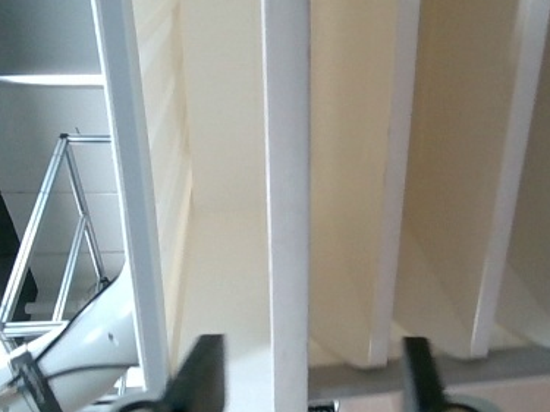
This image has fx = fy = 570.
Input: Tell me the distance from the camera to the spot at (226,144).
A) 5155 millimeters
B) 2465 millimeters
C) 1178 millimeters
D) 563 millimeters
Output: D
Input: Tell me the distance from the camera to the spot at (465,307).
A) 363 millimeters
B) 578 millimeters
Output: A
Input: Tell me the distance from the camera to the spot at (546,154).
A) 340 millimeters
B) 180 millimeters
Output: A
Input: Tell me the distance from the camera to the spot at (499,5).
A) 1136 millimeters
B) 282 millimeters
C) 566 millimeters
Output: B
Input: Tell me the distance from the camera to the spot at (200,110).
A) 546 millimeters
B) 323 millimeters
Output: A
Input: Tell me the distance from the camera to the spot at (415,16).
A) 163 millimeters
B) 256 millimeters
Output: B
